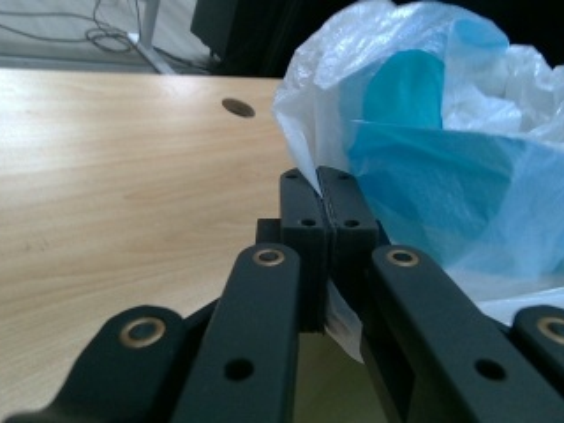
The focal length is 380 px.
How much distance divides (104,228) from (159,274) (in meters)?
0.057

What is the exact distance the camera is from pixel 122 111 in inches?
16.45

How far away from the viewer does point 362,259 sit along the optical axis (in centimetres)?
8.8

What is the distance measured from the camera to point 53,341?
22.0 centimetres

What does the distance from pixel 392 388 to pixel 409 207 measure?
2.91 inches

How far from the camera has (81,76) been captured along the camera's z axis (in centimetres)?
44.0

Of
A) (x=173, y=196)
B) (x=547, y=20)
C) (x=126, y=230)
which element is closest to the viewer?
(x=126, y=230)

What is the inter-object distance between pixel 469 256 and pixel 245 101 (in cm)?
48.4

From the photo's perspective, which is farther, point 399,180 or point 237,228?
point 237,228

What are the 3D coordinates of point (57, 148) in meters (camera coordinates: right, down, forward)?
(-0.196, -0.055, 0.337)

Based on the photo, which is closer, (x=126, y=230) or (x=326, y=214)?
(x=326, y=214)

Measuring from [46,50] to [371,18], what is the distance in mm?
1924

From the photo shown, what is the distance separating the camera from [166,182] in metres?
0.360

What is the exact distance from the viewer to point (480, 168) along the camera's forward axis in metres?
0.125

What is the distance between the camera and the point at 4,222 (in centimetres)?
26.4

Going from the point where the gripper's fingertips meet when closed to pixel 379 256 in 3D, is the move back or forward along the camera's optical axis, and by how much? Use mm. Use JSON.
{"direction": "back", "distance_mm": 30}

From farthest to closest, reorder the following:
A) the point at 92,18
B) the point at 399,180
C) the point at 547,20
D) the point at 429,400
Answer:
the point at 92,18
the point at 547,20
the point at 399,180
the point at 429,400

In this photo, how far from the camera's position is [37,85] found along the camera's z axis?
0.394 meters

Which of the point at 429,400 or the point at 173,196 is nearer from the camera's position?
the point at 429,400

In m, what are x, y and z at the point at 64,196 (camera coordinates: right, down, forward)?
(-0.170, -0.012, 0.301)

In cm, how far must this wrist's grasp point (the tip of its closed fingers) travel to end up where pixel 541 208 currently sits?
8.6

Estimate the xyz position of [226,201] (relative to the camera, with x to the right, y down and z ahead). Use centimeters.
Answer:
(-5.4, -0.9, 37.5)

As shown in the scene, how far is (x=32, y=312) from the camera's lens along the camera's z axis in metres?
0.227

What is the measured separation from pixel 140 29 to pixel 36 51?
0.540 meters

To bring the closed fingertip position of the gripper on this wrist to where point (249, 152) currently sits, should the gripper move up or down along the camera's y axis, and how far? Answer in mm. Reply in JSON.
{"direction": "up", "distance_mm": 66}

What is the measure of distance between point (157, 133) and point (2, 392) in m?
0.282

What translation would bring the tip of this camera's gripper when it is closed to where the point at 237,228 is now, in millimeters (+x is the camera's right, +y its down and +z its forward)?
(-48, 20, 244)
